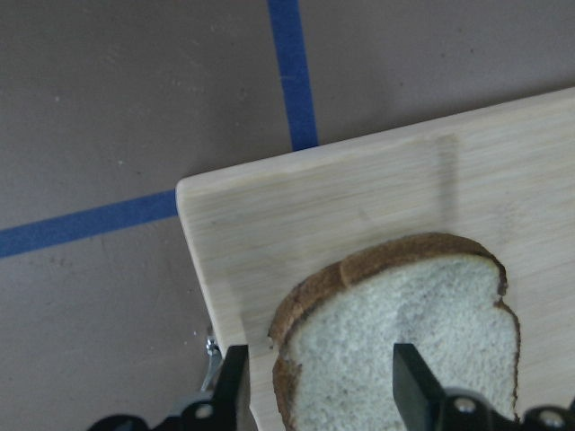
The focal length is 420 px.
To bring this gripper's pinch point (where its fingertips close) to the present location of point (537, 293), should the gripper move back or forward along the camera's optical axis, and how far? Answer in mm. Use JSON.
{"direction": "forward", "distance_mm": 27}

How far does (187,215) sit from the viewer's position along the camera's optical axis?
139mm

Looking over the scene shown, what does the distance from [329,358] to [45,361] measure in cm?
11.1

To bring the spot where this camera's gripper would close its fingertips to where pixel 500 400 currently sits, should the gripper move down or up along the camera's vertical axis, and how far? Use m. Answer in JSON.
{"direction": "down", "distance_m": 0.025}

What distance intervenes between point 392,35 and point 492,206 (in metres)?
0.08

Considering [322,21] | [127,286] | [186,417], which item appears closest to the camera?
[186,417]

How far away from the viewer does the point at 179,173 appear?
0.15 metres

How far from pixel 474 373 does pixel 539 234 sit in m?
0.07

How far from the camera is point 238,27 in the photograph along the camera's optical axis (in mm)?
132

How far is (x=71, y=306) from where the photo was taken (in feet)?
0.51

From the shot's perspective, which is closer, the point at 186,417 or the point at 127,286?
the point at 186,417

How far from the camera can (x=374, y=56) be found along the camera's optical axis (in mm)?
145

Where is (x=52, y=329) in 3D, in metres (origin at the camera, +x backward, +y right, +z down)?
(-0.158, -0.091, 0.045)

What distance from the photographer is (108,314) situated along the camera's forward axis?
16.0 centimetres

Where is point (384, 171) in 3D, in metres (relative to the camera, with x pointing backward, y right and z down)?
(-0.147, 0.032, -0.014)

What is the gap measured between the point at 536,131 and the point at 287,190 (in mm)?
96

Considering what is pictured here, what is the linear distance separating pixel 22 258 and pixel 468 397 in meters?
0.15

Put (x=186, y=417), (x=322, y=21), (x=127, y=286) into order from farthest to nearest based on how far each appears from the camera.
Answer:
(x=127, y=286)
(x=322, y=21)
(x=186, y=417)

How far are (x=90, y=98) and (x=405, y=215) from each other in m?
0.12

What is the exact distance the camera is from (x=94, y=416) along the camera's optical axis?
0.18 m

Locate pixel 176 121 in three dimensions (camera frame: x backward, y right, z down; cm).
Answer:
(-13.9, -3.9, -3.1)

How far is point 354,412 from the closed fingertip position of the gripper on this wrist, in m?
0.03

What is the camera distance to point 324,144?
0.503ft

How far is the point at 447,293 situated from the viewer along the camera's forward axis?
15.7 centimetres

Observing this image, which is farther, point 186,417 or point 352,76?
point 352,76

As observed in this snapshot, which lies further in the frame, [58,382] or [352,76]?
[58,382]

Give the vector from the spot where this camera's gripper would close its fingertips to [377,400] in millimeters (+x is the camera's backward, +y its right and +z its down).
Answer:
(-13, 25, 18)
